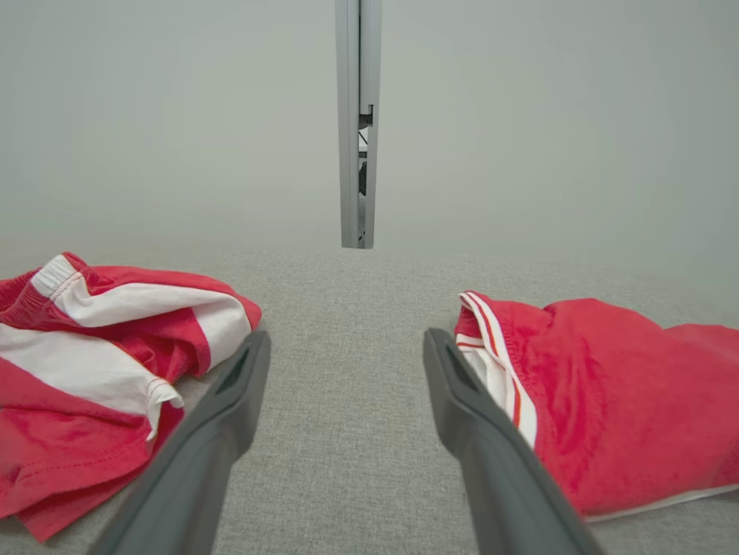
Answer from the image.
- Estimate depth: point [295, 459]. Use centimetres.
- 19.9 centimetres
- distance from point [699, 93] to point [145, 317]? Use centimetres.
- 68.6 centimetres
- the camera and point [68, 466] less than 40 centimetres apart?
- yes
